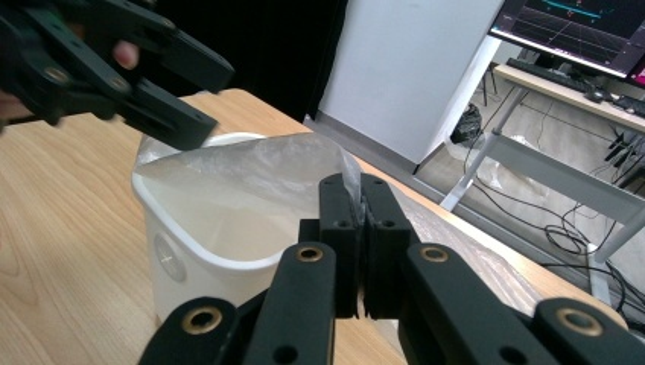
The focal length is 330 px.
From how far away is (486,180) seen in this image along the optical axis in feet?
6.77

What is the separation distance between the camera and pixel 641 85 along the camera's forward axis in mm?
1384

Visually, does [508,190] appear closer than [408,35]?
No

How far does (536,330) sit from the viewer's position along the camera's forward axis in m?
0.05

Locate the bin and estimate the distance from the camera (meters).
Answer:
(190, 259), 0.187 meters

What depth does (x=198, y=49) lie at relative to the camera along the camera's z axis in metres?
0.20

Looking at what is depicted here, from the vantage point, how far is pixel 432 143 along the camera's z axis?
1.94m

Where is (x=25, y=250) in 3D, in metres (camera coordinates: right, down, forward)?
(-0.282, 0.065, 0.313)

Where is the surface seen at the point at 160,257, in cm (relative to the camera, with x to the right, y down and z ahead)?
(-10.5, 4.9, 21.5)

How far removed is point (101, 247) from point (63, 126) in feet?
0.82

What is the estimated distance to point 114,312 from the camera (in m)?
0.29

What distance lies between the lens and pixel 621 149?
3123mm

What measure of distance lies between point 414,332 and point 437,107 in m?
1.86

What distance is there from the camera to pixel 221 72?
21.5 cm

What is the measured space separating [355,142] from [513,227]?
3.290 ft

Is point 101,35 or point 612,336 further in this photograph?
point 101,35

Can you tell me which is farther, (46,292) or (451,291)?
(46,292)

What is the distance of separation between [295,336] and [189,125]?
14.2 cm
